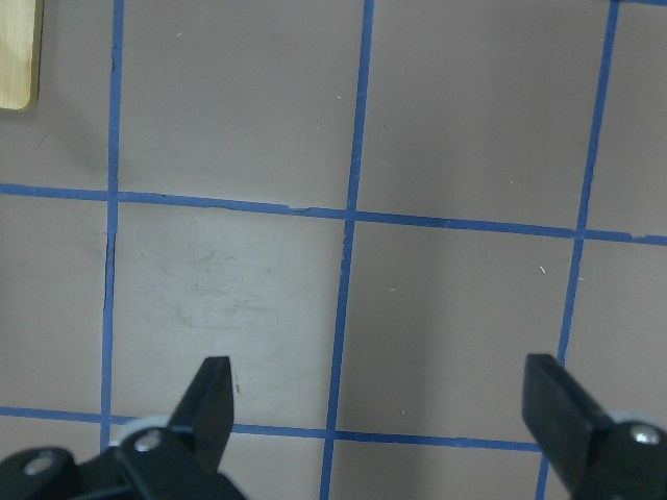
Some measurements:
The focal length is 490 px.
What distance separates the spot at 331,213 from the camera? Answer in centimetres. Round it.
49 centimetres
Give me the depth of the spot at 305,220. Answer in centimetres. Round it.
49 centimetres
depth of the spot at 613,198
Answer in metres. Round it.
0.50 metres
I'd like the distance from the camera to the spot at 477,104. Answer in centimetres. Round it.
48 centimetres
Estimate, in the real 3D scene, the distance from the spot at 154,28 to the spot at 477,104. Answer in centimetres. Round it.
32 centimetres
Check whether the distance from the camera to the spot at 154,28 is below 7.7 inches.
no
